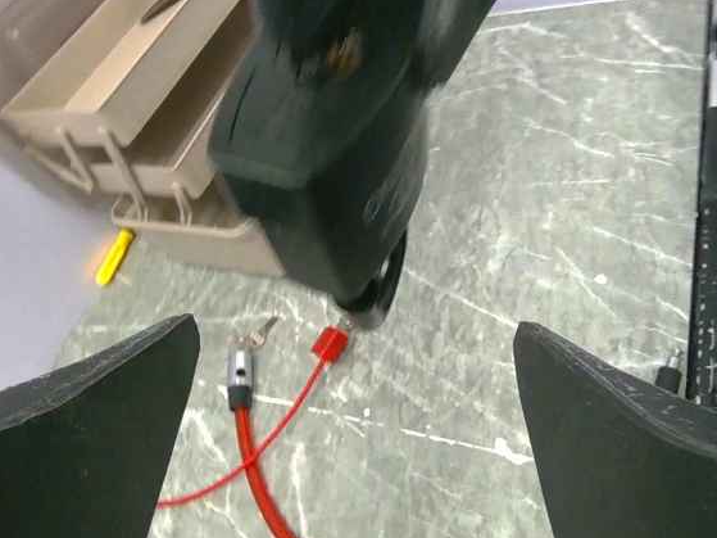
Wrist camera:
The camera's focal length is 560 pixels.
How far into the scene is the point at 8,4, counting from the camera? Measure in cm.
=> 62.4 cm.
How far into the scene is the point at 693,389, counting from the camera? Measure in cm.
=> 41.7 cm.
How far into the scene is the point at 466,21, counting from the camera? Measure in cm.
=> 10.1 cm.
